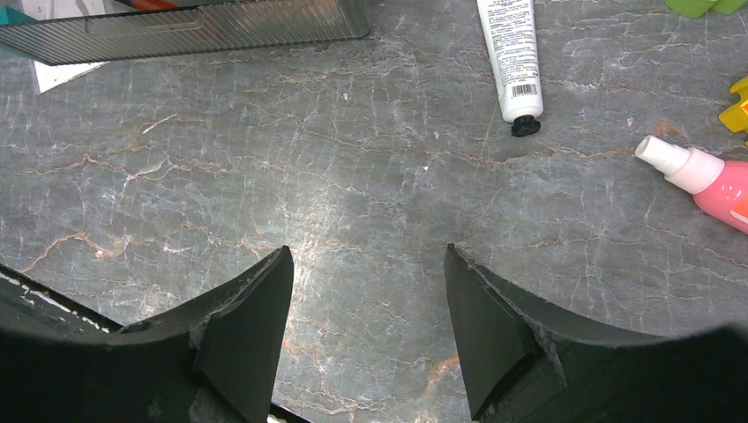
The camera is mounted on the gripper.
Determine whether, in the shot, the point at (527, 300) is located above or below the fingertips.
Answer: Below
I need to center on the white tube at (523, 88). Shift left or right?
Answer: Right
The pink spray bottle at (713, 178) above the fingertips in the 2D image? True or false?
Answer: True
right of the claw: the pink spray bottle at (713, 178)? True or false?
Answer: True
